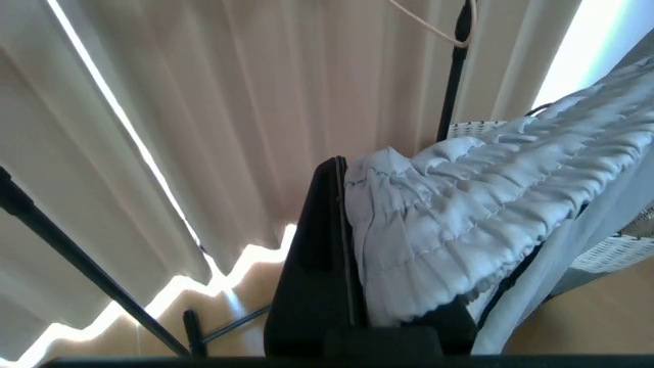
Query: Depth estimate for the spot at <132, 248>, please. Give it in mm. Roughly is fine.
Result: 933 mm.
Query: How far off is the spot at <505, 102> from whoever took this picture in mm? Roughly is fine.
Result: 1210 mm.
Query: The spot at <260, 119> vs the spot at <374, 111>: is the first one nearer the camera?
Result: Yes.
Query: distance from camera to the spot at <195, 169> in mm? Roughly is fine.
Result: 849 mm.
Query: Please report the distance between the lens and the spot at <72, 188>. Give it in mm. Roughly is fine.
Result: 738 mm.
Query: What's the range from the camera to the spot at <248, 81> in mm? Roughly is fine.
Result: 756 mm.
